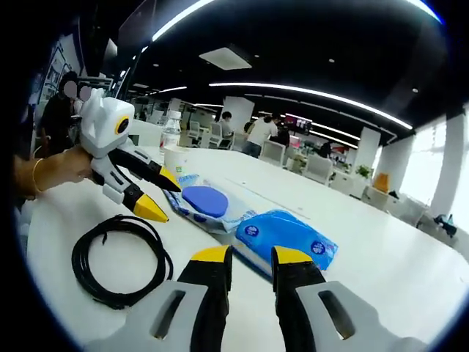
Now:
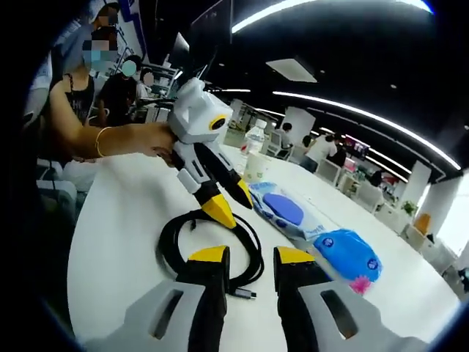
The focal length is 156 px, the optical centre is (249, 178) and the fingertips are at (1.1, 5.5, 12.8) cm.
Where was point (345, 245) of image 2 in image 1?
[275, 230]
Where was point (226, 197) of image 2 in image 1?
[152, 196]
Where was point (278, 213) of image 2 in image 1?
[197, 206]
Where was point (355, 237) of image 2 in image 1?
[287, 218]
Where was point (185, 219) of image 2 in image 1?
[94, 235]
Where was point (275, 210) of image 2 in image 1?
[193, 205]
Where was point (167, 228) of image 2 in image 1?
[77, 248]
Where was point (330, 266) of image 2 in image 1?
[260, 258]
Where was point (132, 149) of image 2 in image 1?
[61, 180]
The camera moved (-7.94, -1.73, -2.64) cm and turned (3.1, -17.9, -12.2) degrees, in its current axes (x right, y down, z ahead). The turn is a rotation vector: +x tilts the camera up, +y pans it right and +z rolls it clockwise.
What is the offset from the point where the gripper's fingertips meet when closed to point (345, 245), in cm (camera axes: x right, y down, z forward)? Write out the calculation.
In image 1: (275, 230)
Lens distortion: too large to triangulate
Estimated depth ~ 19.6 cm
Right of the camera ~ 15.2 cm
Down from the camera ~ 10.6 cm
Offset = (right, down, depth) - fingertips = (15.2, 10.6, 19.6) - (1.1, 5.5, 12.8) = (14.1, 5.1, 6.8) cm
Would the fingertips close on that exact spot? no
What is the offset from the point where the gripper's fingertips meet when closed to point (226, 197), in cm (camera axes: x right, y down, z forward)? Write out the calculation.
In image 1: (152, 196)
Lens distortion: too large to triangulate
Estimated depth ~ 32.7 cm
Right of the camera = (x - centre x) * depth / focal length = (226 - 249) * 32.7 / 156 = -4.8 cm
Down from the camera = (y - centre y) * depth / focal length = (197 - 178) * 32.7 / 156 = 4.0 cm
Offset = (right, down, depth) - fingertips = (-4.8, 4.0, 32.7) - (1.1, 5.5, 12.8) = (-5.9, -1.5, 19.9) cm
Would the fingertips close on that exact spot? no
